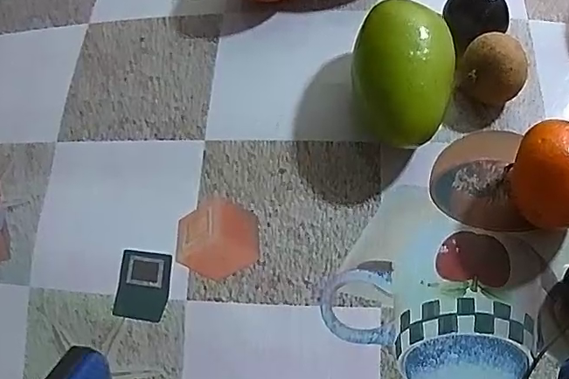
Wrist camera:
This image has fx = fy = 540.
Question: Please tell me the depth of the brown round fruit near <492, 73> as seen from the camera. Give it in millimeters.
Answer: 184 mm

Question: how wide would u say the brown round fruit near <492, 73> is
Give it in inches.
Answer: 1.0 in

